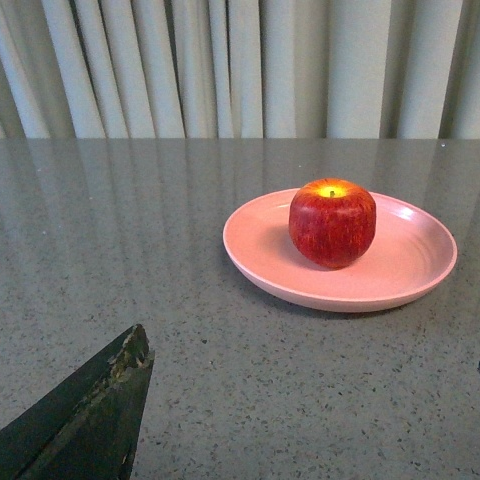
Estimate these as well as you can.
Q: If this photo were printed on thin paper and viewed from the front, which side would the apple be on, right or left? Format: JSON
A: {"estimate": "right"}
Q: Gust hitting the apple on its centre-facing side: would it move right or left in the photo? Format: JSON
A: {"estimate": "right"}
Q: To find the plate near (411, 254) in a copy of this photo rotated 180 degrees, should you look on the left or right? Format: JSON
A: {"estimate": "left"}
